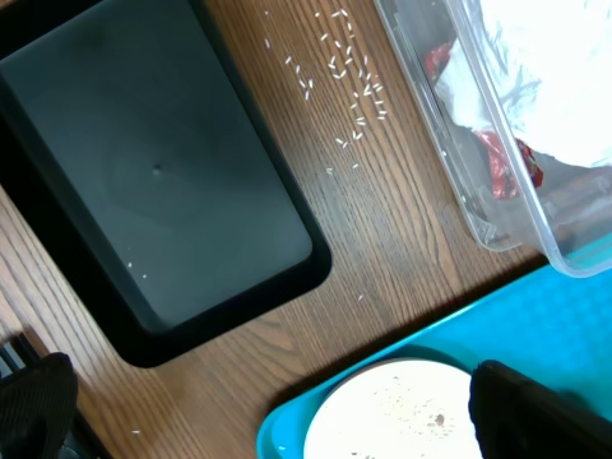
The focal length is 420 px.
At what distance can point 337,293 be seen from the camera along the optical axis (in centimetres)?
36.6

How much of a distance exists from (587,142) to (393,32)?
0.172 metres

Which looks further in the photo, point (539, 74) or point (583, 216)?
point (583, 216)

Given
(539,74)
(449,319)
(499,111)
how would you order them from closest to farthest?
1. (499,111)
2. (539,74)
3. (449,319)

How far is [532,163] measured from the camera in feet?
1.127

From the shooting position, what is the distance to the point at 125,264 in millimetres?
336

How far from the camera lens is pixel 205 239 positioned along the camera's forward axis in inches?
13.35

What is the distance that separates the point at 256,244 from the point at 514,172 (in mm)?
194

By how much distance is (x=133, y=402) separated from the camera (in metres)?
0.366

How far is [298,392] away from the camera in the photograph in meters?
0.385

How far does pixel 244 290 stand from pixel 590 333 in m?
0.324

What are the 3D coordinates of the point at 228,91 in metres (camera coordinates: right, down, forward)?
(-0.060, -0.106, 0.315)

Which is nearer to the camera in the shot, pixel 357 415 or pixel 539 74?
pixel 539 74

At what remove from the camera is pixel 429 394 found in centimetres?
39.0

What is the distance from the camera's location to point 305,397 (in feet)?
1.231

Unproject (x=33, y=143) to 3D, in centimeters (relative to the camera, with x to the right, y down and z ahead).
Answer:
(-21.2, -6.7, 30.7)

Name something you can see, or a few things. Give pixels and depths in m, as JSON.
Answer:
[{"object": "plate", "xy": [402, 408], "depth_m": 0.391}]

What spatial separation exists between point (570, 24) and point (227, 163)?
261mm
